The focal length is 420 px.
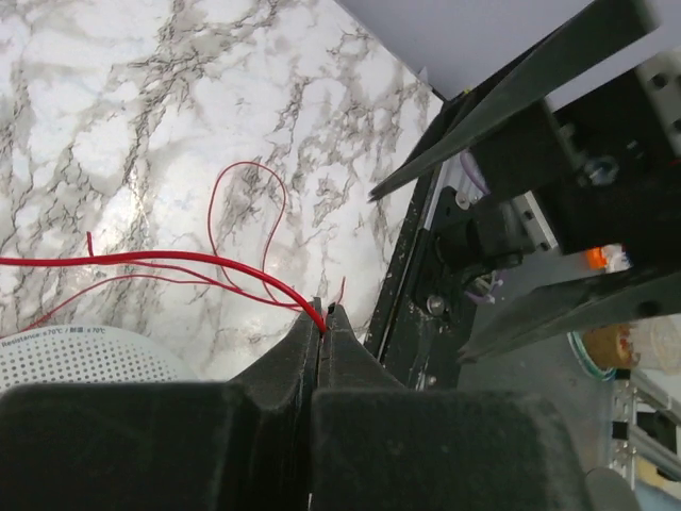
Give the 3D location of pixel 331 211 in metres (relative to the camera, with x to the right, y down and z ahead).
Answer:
(-0.015, -0.060, 0.509)

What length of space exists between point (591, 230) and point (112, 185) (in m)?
0.383

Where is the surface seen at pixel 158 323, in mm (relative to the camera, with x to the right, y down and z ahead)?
(-168, 57, 375)

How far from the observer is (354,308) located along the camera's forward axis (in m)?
0.496

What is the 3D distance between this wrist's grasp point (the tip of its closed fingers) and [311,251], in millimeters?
334

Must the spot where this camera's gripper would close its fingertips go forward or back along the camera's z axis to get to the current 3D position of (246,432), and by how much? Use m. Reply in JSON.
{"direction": "back", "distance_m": 0.106}

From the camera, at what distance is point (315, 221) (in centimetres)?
49.3

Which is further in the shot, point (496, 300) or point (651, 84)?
point (496, 300)

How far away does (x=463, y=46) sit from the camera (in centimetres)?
64.2

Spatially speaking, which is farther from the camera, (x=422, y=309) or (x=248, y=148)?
(x=422, y=309)

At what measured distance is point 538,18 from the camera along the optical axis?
1.897ft

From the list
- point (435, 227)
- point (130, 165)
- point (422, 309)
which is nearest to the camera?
point (130, 165)

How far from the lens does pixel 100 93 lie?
392 millimetres

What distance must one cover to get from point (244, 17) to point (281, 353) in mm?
527

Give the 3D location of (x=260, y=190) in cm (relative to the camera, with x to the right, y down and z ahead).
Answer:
(-9.2, -7.8, 46.2)

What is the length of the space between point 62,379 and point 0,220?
151 millimetres

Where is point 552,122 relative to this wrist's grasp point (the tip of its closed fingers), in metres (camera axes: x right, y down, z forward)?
(0.104, -0.083, 0.044)

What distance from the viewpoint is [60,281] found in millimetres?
341

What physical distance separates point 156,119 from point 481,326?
1.615ft

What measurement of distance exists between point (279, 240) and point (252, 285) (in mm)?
61

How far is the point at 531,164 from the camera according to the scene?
20.9 centimetres

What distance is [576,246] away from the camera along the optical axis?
22.7 cm

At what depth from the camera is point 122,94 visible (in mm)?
404

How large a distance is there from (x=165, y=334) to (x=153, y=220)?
108 mm

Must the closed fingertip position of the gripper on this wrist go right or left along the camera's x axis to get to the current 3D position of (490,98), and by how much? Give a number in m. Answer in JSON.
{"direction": "right", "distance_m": 0.069}

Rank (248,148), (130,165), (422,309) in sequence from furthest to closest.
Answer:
(422,309), (248,148), (130,165)

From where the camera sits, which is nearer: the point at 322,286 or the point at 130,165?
the point at 130,165
